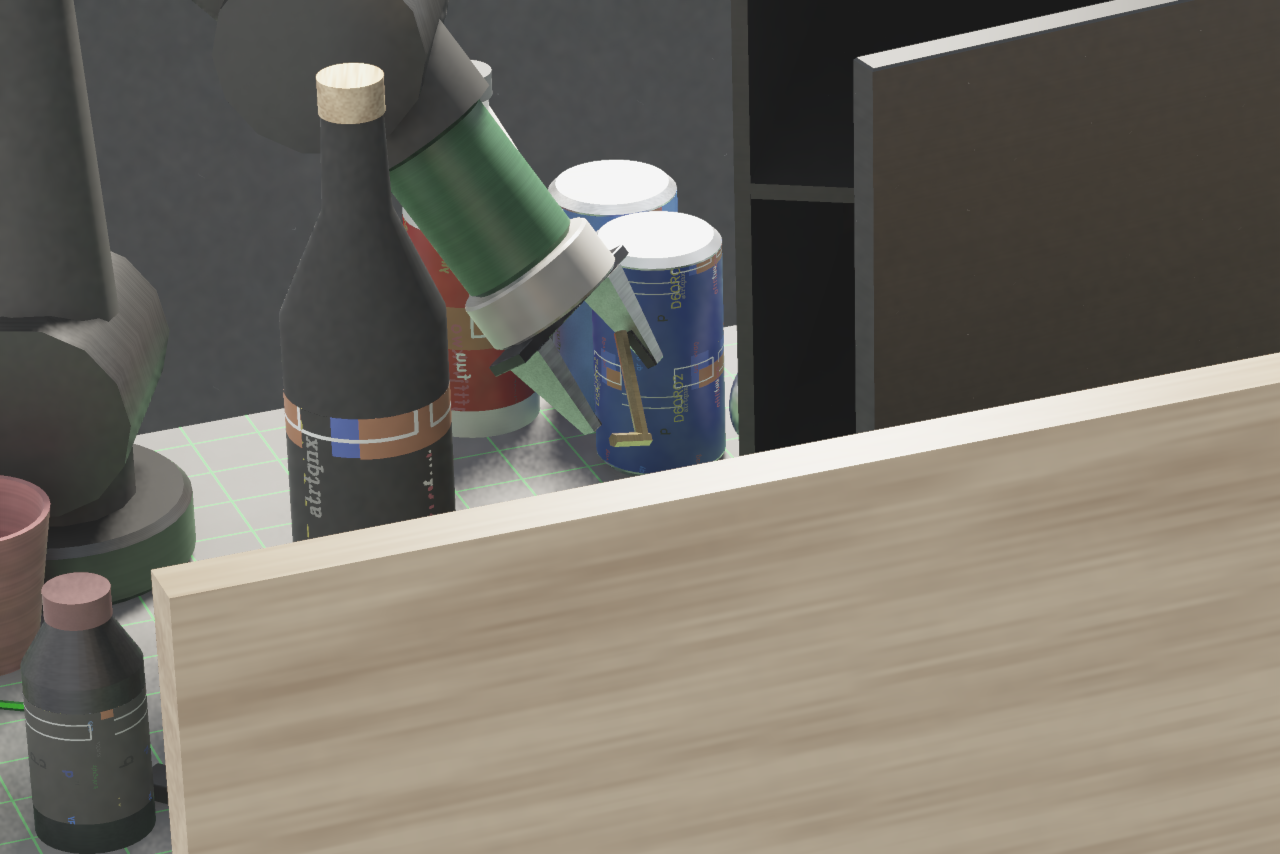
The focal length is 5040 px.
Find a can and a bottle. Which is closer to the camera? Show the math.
Can: pixel (684, 336), depth ~ 250.5 cm
Bottle: pixel (363, 339), depth ~ 225.1 cm
Comparison: 225.1 < 250.5
Closer: bottle
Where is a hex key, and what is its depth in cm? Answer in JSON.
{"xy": [632, 397], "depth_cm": 241.8}
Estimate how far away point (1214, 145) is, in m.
1.90
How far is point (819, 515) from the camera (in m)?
1.57
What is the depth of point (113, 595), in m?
2.43
